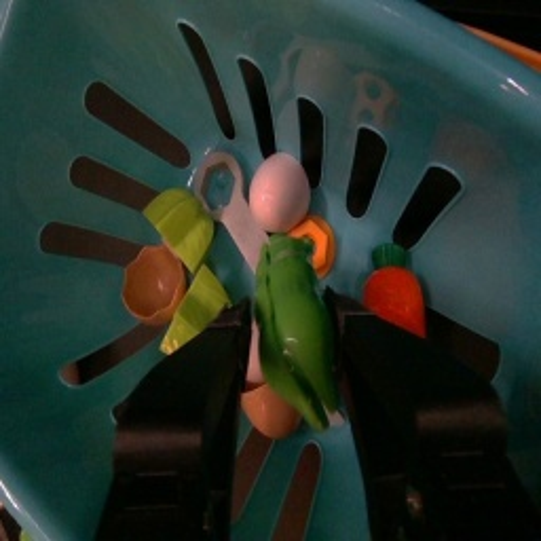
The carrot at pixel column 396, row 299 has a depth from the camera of 18.3 centimetres.
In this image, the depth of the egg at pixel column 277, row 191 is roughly 19.6 centimetres.
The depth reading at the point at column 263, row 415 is 19.2 centimetres.
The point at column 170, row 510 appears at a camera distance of 6.6 centimetres.
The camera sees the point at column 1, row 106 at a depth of 14.4 centimetres.
